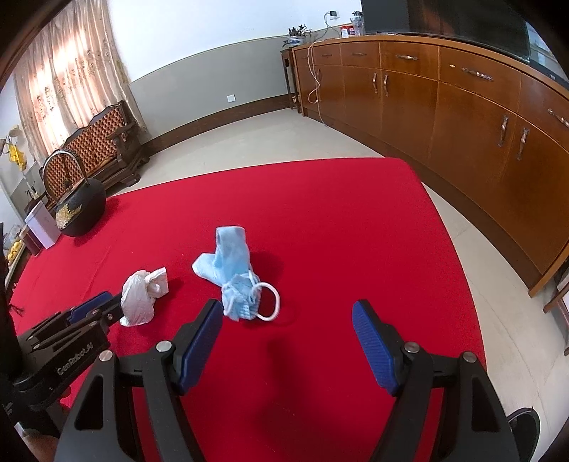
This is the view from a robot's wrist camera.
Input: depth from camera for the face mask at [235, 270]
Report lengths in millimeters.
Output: The depth of the face mask at [235, 270] is 153 millimetres.
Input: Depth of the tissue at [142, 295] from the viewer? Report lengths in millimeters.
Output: Relative to the camera, the tissue at [142, 295] sits at a depth of 156 millimetres.
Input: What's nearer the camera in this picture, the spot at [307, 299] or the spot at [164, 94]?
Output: Between the spot at [307, 299] and the spot at [164, 94], the lens is nearest to the spot at [307, 299].
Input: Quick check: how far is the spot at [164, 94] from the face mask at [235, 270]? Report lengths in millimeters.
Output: Between the spot at [164, 94] and the face mask at [235, 270], the distance is 2593 millimetres.
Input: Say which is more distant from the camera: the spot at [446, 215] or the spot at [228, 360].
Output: Of the spot at [446, 215] and the spot at [228, 360], the one farther from the camera is the spot at [446, 215].
